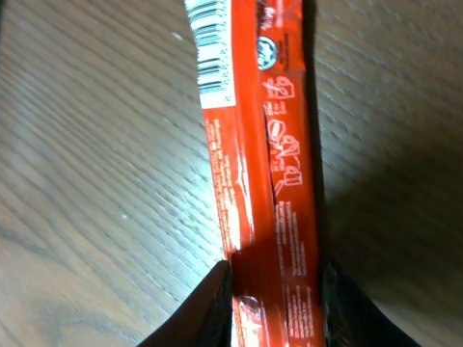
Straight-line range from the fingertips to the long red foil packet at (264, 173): 3.8 cm.
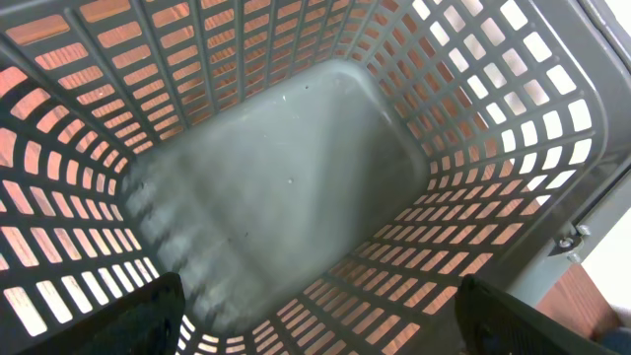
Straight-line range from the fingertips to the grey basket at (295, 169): 27.9 cm.
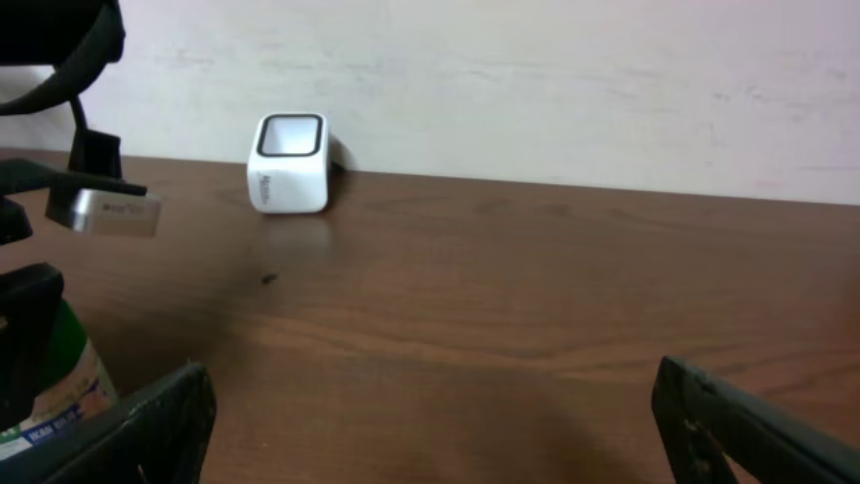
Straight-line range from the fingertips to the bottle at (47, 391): 22.5 cm.
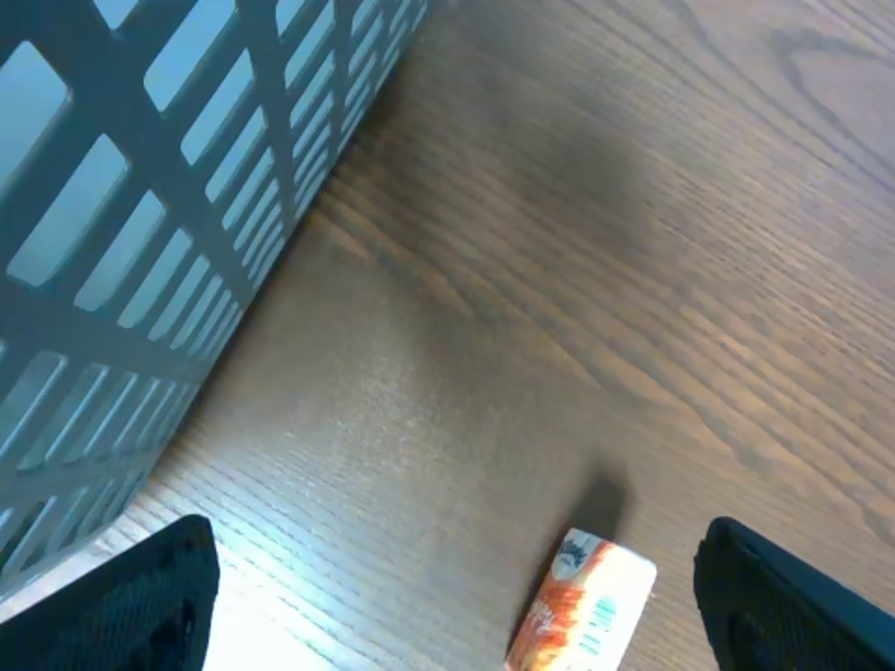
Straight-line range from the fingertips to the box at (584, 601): 18.6 cm.
